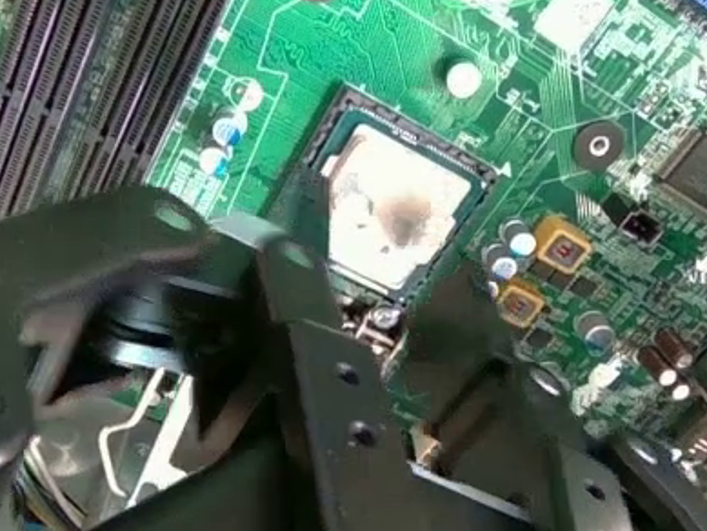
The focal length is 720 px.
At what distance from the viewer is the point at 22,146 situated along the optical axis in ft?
0.51

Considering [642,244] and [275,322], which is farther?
[642,244]

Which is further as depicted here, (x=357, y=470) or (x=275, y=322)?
(x=275, y=322)

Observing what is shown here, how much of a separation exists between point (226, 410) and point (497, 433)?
0.141 ft

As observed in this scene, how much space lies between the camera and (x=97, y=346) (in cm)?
9.9

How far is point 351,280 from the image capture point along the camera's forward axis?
7.02 inches

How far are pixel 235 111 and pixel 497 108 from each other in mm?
58

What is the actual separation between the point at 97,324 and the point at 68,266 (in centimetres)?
1.6

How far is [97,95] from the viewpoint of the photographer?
6.11 inches

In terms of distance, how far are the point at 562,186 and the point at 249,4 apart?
8.3cm

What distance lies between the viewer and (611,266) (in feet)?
0.61

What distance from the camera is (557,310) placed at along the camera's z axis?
0.625 feet

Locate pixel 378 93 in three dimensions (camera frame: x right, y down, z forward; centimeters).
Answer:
(0.6, -3.8, 16.1)

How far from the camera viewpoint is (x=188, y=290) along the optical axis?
0.10m

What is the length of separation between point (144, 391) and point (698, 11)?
6.16 inches

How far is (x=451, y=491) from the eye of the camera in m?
0.09

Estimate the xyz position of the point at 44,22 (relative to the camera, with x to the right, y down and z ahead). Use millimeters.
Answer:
(-62, -48, 144)

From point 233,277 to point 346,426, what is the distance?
0.04 m

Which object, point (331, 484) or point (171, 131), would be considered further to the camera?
point (171, 131)

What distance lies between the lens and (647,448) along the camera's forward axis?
11.8 cm

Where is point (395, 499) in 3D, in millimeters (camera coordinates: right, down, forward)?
(4, 24, 73)

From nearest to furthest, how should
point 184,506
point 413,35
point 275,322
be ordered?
point 184,506 → point 275,322 → point 413,35

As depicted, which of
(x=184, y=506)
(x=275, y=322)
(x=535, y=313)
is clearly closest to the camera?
(x=184, y=506)
